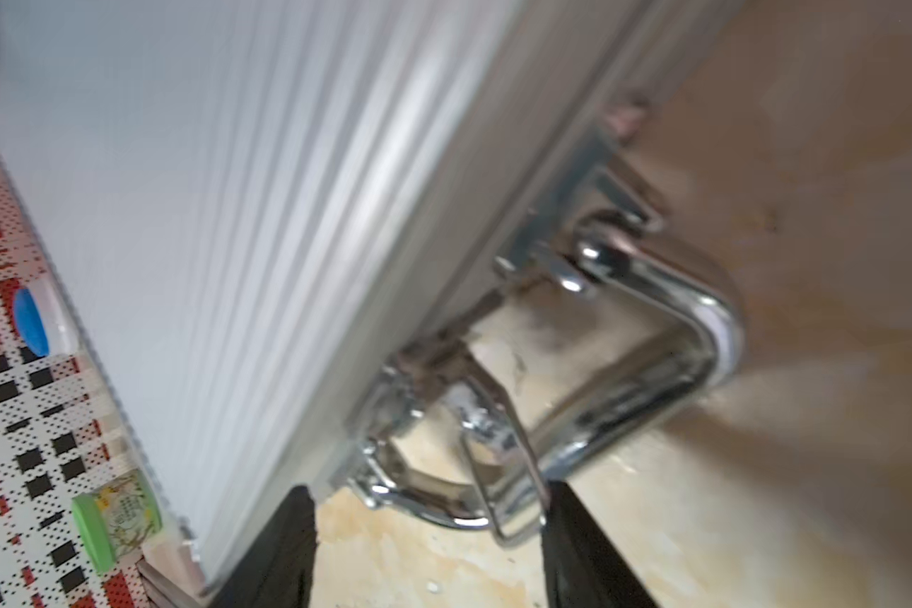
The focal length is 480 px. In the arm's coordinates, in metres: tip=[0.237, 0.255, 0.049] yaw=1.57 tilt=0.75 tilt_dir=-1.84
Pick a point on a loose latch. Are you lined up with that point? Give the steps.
Loose latch: pixel (503, 476)
Going straight down, the gripper lands at: (518, 427)
Error right in the image ≈ 0.000 m
Error up in the image ≈ -0.010 m
Image right, in the arm's axes = (cos(yaw), sin(yaw)) = (cos(1.57), sin(1.57)) = (0.001, 1.000)
Image up, in the arm's axes = (-sin(yaw), cos(yaw)) = (-1.000, 0.001)
Move = error right × image right + error up × image up = 0.000 × (0.001, 1.000) + (-0.010) × (-1.000, 0.001) = (0.010, 0.000) m
Goal = tip + move = (0.237, 0.255) + (0.010, 0.000) = (0.247, 0.255) m
Length of the move = √(0.010² + 0.000²) = 0.010 m
Lined up (within 0.02 m)? 0.010 < 0.02, so yes
